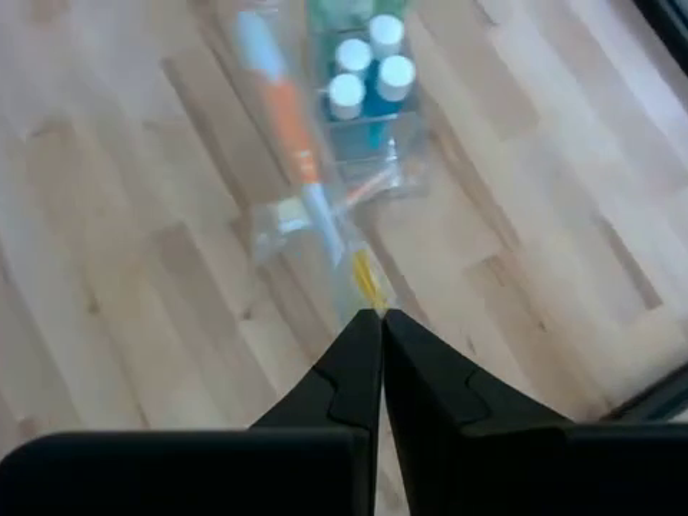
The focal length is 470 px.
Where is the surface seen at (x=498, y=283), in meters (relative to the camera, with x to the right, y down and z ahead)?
(0.124, 0.020, 0.375)

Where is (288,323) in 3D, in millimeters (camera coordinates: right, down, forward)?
(-43, 51, 364)

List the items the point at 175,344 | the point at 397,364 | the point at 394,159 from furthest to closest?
the point at 394,159, the point at 175,344, the point at 397,364

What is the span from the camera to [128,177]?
378 mm

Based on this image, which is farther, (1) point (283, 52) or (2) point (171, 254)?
(1) point (283, 52)

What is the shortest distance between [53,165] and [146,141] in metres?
0.077

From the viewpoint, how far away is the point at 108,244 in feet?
1.210

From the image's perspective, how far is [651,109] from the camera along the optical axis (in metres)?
0.406

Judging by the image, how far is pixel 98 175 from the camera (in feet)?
1.238

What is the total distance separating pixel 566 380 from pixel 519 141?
0.200m

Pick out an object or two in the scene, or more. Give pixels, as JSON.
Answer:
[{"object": "orange-and-white toothbrush", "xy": [297, 158]}]

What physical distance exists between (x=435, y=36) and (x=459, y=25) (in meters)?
0.025

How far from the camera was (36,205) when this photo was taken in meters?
0.371

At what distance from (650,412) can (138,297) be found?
1.305 feet

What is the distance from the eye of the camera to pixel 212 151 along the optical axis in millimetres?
385

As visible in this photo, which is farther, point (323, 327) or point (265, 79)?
point (265, 79)

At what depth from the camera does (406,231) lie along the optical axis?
14.95 inches

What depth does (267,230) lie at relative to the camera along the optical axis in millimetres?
376
